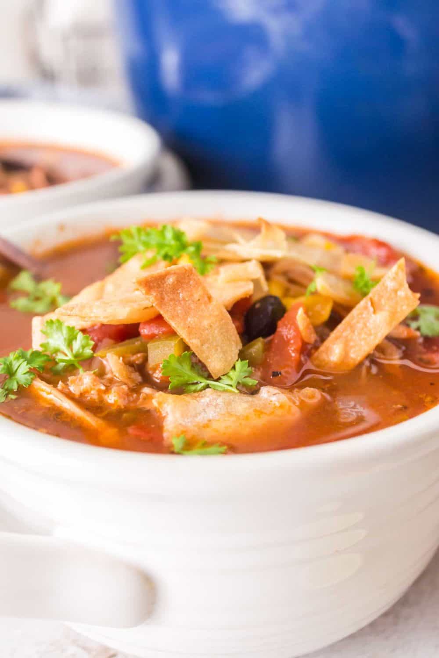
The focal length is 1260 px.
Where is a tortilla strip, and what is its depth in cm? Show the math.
Location: (137, 303)
Edge pixels: (32, 319), (263, 273)
Span in the image = √((263 − 32)² + (319 − 273)²) = 236 px
Physical span ≈ 6.5 cm
Distance = focal length × physical span / span in the image = 1260 × 6.5 / 236 = 34.7 cm
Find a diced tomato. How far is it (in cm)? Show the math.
Location: (284, 351)
Edge pixels: (276, 385), (295, 304)
Span in the image = √((295 − 276)² + (385 − 304)²) = 83 px
Physical span ≈ 2.2 cm
Distance = focal length × physical span / span in the image = 1260 × 2.2 / 83 = 33.4 cm
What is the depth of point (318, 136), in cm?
47.3
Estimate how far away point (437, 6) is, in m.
0.430
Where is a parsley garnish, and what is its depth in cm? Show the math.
Location: (162, 246)
Edge pixels: (112, 235), (216, 259)
Span in the image = √((216 − 112)² + (259 − 235)²) = 107 px
Physical span ≈ 3.2 cm
Distance = focal length × physical span / span in the image = 1260 × 3.2 / 107 = 37.7 cm
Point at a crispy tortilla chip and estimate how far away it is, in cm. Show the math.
Location: (227, 415)
Edge pixels: (163, 416), (299, 414)
Span in the image = √((299 − 163)² + (416 − 414)²) = 136 px
Physical span ≈ 3.4 cm
Distance = focal length × physical span / span in the image = 1260 × 3.4 / 136 = 31.5 cm
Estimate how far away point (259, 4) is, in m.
0.449
